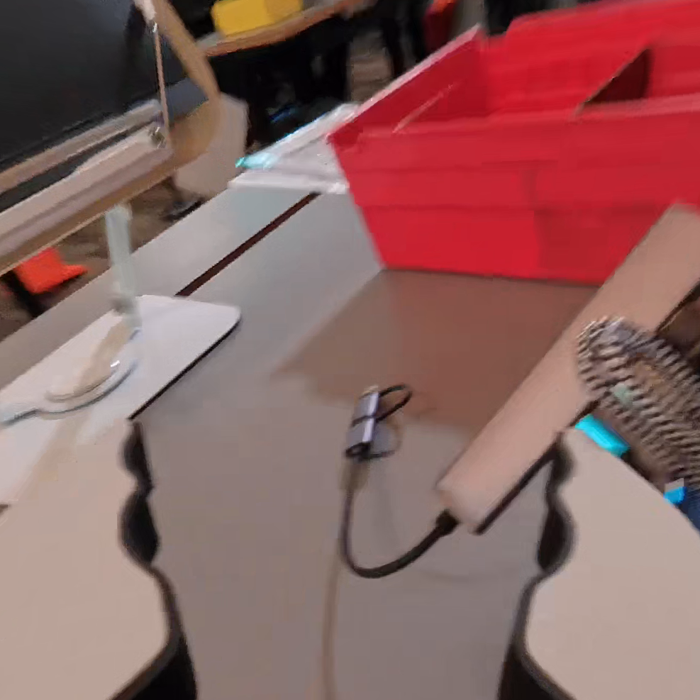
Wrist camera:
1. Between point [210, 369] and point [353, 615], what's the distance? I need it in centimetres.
Estimated: 24.4 centimetres.
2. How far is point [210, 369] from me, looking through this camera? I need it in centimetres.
42.3 centimetres.
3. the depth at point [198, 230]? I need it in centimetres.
68.2 centimetres, roughly.
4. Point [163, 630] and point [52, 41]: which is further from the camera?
My answer is point [52, 41].
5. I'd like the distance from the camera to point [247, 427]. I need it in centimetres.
Around 35.2 centimetres.
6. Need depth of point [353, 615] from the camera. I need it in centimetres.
Close to 22.2 centimetres.
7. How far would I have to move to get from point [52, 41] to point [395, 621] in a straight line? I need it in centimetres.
Roughly 36.5 centimetres.
